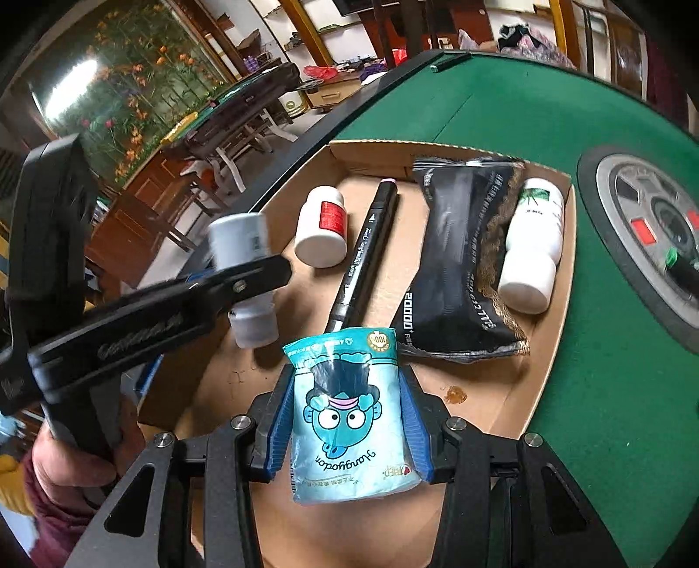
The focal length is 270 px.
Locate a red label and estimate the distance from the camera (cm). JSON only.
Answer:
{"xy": [325, 223], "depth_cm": 16.1}

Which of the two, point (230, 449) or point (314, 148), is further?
point (314, 148)

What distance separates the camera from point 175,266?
1.788 metres

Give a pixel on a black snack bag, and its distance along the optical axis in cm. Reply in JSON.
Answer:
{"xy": [463, 258], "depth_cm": 10.6}

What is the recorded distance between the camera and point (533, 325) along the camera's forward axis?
116 millimetres

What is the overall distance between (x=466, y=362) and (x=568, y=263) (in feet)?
0.242

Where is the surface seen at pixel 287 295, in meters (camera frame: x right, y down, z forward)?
(-0.040, -0.005, 0.186)

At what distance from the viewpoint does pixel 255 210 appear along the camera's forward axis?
261 millimetres

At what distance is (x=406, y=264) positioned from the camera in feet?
0.531

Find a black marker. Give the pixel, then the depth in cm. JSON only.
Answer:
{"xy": [365, 254], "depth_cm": 15.8}

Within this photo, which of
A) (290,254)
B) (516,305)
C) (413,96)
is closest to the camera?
(516,305)

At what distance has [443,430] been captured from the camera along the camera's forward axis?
74mm

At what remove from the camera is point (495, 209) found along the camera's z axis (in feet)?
0.389

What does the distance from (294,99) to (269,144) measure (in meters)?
0.719

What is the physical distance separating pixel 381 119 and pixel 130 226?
2.565 m

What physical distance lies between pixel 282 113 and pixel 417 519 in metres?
3.093

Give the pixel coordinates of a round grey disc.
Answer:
(638, 227)

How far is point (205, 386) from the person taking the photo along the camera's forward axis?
0.590 ft

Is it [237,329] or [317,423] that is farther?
[237,329]

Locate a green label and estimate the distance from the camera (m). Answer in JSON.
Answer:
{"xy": [535, 195], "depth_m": 0.116}

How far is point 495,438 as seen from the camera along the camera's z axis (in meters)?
0.071

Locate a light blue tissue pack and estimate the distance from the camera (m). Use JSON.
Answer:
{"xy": [350, 415], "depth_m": 0.095}

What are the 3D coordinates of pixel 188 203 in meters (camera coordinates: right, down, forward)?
(-1.051, -0.664, 1.499)
